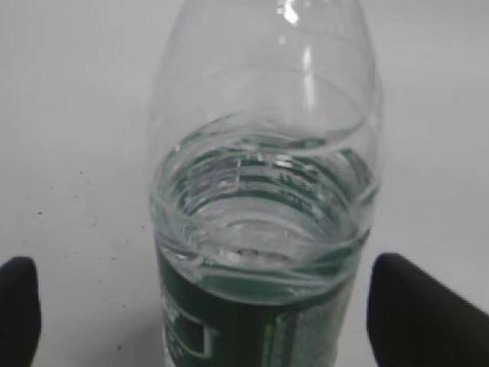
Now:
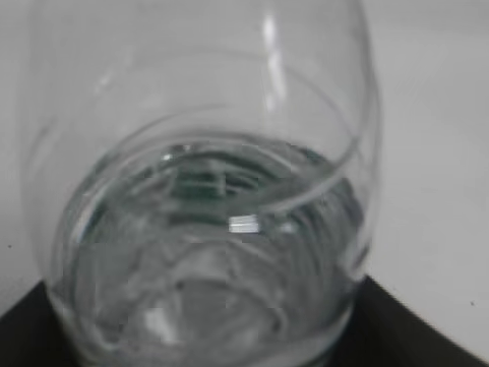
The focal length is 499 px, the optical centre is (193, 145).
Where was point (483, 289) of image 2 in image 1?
out of view
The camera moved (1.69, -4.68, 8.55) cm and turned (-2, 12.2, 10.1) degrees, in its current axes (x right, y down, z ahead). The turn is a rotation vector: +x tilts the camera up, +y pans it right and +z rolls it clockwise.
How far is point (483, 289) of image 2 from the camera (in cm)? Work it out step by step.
In image 1: out of view, so can't triangulate
Depth by eye ≈ 18.2 cm
